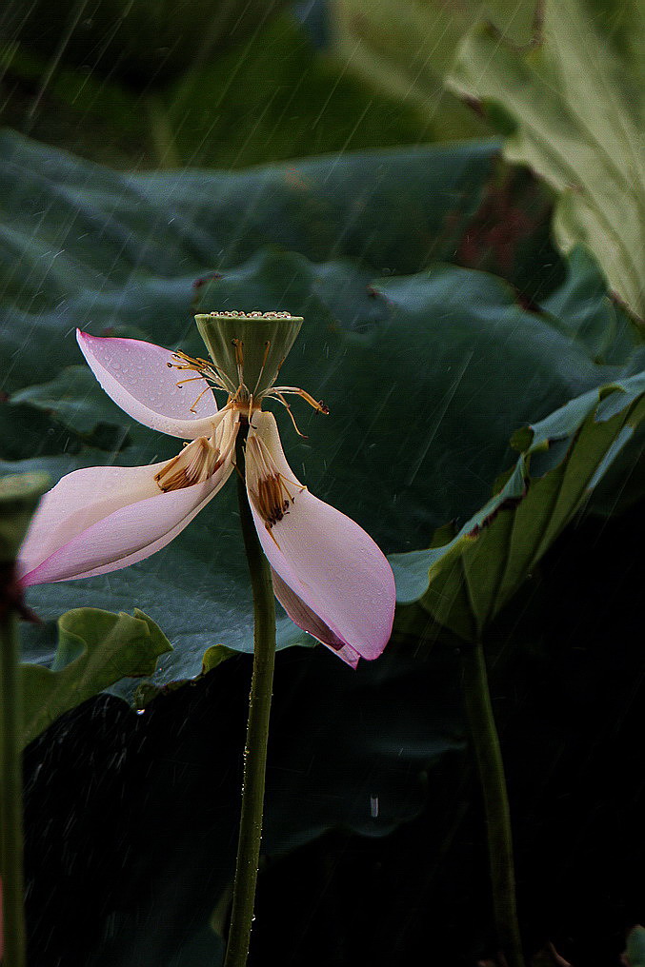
Estimate depth: the blurred lotus leaf seen at (87, 663).
A) 28cm B) 20cm C) 41cm D) 58cm

D

The wilted lotus flower seen at (186, 483): how wide?
A) 15cm B) 7cm C) 74cm D) 34cm

A

What is the depth value of the wilted lotus flower seen at (186, 483)?
A) 18cm B) 52cm C) 31cm D) 11cm

B

Can the hand, opened 7cm, get around the green seed pod seen at (249, 347)?
A) Yes B) No

A

Please estimate the real-world length of the drooping petal seen at (317, 552), taking its longest visible dimension.
A) 4cm B) 9cm C) 6cm

B

